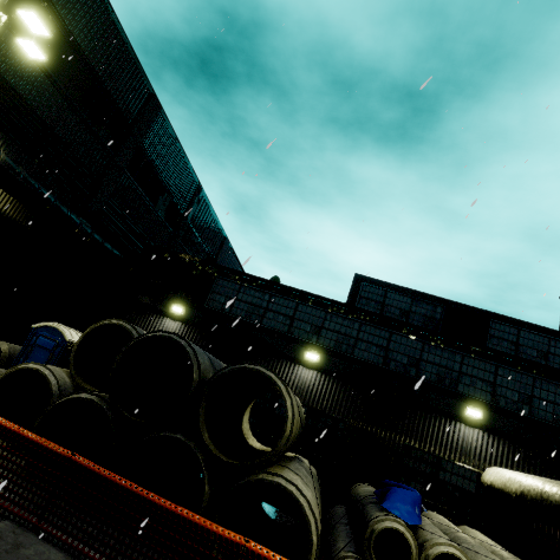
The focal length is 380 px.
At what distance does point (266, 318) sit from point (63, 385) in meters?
8.20

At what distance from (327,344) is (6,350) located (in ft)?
38.4

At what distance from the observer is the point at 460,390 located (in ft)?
46.6

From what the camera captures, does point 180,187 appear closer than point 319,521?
No

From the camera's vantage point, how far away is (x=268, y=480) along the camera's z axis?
23.4 feet

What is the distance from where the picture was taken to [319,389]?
14.6 metres

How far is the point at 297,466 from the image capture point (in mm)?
9630

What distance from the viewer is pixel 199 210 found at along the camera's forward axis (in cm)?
2771

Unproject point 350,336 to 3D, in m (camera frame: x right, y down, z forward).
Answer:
(2.80, 2.23, 15.30)

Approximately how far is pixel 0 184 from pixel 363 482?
1558cm

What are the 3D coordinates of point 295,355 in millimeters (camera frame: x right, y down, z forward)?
(623, 2957, 15106)

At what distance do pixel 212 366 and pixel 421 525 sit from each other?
6.17 metres

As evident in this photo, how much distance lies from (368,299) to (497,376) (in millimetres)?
6428

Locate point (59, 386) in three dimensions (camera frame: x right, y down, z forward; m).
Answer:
(-5.41, 2.62, 9.22)

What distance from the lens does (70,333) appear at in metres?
12.5

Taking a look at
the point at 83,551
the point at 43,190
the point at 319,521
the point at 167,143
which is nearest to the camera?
the point at 83,551

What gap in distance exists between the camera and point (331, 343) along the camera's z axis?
1528 centimetres

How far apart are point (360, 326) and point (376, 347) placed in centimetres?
100

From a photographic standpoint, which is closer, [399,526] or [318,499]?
[399,526]

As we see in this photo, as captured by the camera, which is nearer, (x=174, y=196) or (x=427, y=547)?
(x=427, y=547)

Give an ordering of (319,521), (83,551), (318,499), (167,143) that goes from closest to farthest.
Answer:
(83,551) < (319,521) < (318,499) < (167,143)

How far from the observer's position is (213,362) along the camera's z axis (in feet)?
31.4

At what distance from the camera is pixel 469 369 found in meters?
14.4
